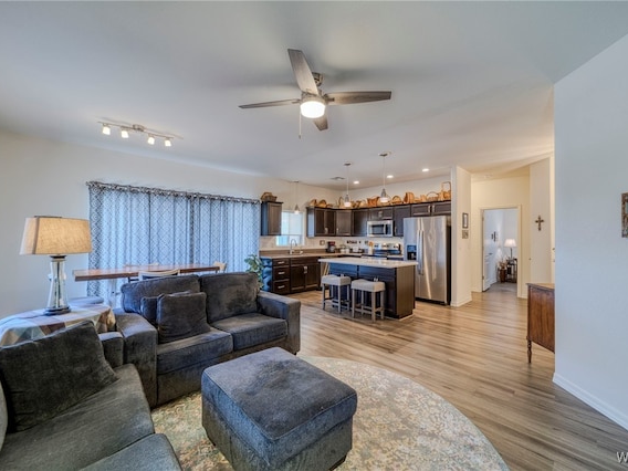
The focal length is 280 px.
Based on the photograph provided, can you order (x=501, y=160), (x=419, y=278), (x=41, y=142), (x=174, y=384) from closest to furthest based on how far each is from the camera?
1. (x=174, y=384)
2. (x=41, y=142)
3. (x=501, y=160)
4. (x=419, y=278)

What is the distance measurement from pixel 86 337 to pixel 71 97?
2.56m

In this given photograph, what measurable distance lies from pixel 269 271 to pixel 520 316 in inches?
189

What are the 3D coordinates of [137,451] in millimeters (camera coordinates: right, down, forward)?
(-715, 881, 1154)

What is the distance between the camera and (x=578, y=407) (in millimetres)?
2086

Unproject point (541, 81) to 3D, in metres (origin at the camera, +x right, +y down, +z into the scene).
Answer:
(2.05, -1.39, 2.38)

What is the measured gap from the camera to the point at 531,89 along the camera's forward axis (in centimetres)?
250

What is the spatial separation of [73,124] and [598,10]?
5138 millimetres

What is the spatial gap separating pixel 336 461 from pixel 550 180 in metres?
5.80

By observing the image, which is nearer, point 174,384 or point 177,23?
point 177,23

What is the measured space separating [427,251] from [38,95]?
604cm

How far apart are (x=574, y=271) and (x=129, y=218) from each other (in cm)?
585

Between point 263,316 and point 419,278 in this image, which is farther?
point 419,278

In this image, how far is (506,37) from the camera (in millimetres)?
1876

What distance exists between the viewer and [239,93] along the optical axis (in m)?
2.72

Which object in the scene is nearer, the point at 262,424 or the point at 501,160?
the point at 262,424

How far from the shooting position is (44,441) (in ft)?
4.14

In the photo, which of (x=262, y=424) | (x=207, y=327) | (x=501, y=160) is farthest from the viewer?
(x=501, y=160)

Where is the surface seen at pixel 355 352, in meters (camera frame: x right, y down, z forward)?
(0.49, 1.36, 3.19)

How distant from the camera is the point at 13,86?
106 inches

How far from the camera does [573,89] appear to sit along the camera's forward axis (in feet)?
7.46

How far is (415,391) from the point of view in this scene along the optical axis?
7.64 feet

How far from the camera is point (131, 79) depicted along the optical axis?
2513mm
